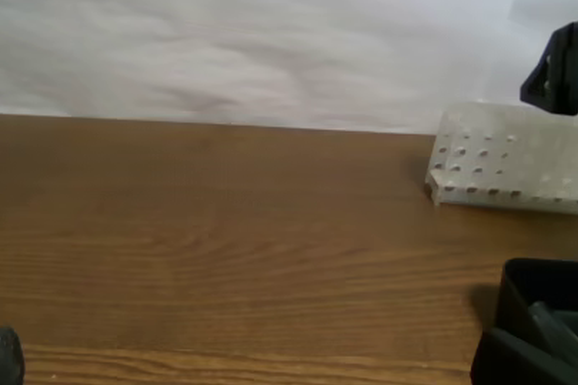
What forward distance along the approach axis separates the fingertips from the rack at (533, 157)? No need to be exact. 35 cm from the fingertips.
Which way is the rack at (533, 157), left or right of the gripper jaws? My answer: right.
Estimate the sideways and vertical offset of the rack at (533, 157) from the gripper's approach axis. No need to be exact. Move 27 cm right and 10 cm down.
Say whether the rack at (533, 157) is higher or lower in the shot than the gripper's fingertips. In the shot, the rack at (533, 157) appears higher than the gripper's fingertips.
